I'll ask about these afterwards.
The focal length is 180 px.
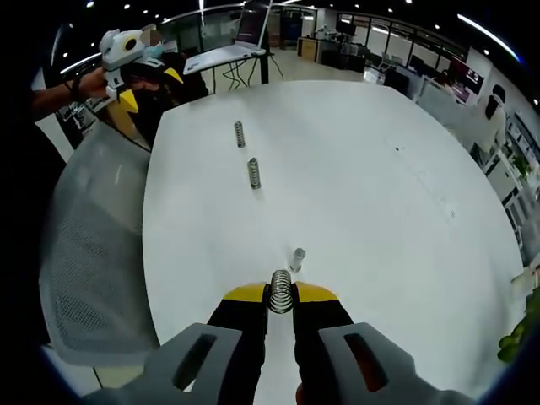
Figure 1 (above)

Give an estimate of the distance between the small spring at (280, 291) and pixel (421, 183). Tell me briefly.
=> roughly 400 mm
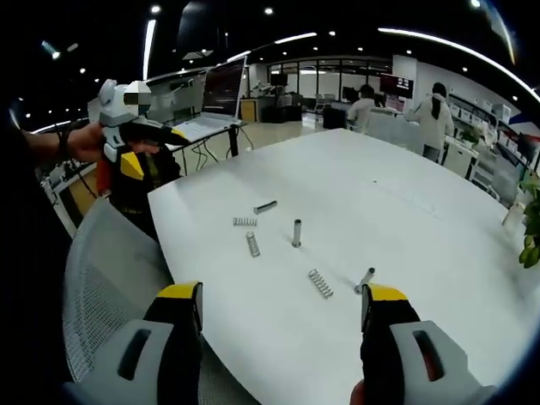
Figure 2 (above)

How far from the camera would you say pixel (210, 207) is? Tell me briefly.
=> Roughly 439 mm.
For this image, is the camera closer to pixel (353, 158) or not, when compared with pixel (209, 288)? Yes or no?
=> no
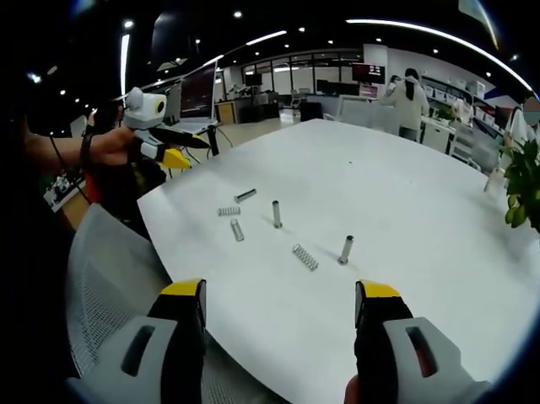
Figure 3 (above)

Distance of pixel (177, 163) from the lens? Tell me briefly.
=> About 226 mm from the camera.
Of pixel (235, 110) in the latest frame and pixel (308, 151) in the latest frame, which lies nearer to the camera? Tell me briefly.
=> pixel (308, 151) in the latest frame
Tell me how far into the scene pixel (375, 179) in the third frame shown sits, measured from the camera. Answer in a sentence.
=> It's about 459 mm away.
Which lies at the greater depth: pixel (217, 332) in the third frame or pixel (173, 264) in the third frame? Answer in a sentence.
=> Pixel (173, 264) in the third frame is farther.
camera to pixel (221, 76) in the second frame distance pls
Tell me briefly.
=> Approximately 581 mm.
